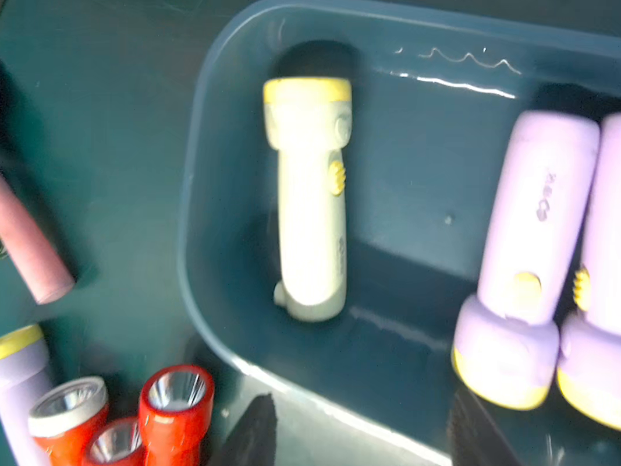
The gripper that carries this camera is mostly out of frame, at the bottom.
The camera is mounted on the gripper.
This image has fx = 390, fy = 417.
<question>Robot, is the red flashlight located at 116,454 under 34 cm from your finger tips? Write 1 for yes and 0 for no.</question>
<answer>1</answer>
